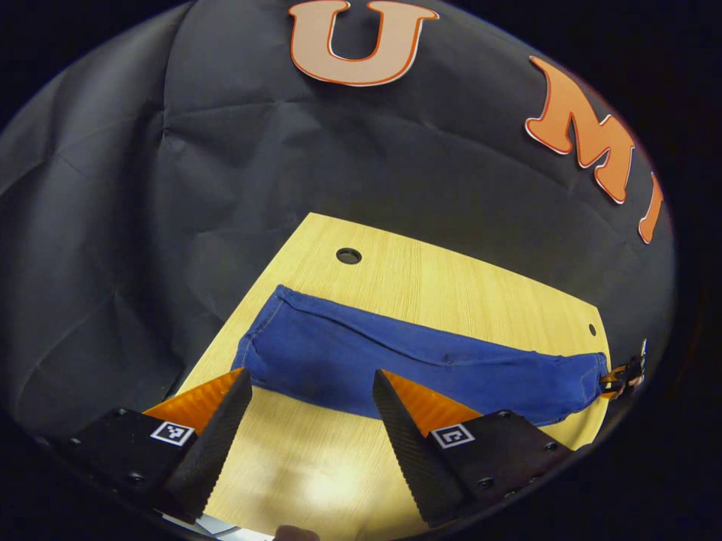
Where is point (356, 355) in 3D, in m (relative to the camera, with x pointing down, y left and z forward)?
(0.118, 0.003, 0.277)

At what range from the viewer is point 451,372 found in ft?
0.929

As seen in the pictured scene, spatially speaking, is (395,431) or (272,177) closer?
(395,431)

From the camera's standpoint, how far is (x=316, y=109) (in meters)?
0.262

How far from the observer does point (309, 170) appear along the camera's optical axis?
346 millimetres

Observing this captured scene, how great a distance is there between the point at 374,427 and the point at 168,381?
81.3cm

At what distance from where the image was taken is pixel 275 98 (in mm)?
241

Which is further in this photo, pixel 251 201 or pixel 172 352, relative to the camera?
pixel 172 352

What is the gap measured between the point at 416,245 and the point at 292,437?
0.405 m

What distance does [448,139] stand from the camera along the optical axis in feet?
0.945

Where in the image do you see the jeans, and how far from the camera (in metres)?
(404, 361), 0.285 metres

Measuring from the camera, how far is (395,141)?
0.983ft

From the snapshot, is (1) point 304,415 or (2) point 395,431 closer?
(2) point 395,431

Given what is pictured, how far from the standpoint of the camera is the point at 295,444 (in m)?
0.175

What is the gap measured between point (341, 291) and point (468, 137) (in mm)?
338

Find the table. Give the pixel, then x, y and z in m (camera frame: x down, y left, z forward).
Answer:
(435, 285), at (0.031, -0.136, 0.423)

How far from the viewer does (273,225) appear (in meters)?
0.441

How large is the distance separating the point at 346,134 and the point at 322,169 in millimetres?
78

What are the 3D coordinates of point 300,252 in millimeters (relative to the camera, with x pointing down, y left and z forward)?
(-38, 107, 415)
